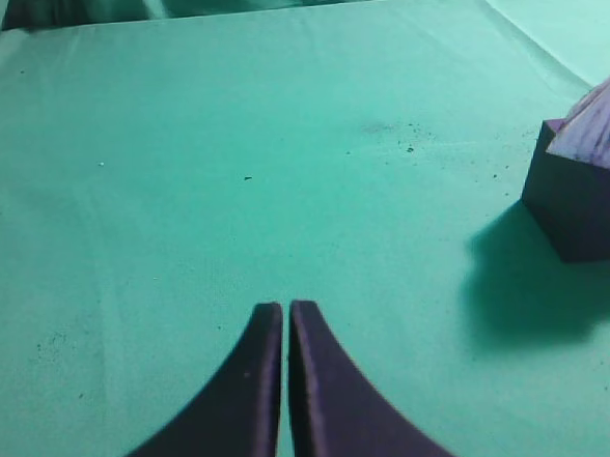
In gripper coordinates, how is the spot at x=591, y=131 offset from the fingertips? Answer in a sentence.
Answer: Relative to the jaws and in their own frame, the spot at x=591, y=131 is 0.163 m right, 0.012 m up and 0.170 m forward.
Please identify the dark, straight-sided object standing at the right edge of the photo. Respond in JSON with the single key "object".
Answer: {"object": "box"}
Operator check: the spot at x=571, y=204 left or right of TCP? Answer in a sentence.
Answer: Compared with the jaws, the spot at x=571, y=204 is off to the right.
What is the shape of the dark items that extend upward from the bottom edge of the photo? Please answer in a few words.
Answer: Narrow and tapering to points.
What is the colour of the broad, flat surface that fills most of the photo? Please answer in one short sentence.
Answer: The surface is teal green.
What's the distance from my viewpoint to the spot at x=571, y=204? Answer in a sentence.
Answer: From where the picture was taken, the spot at x=571, y=204 is about 0.297 m away.
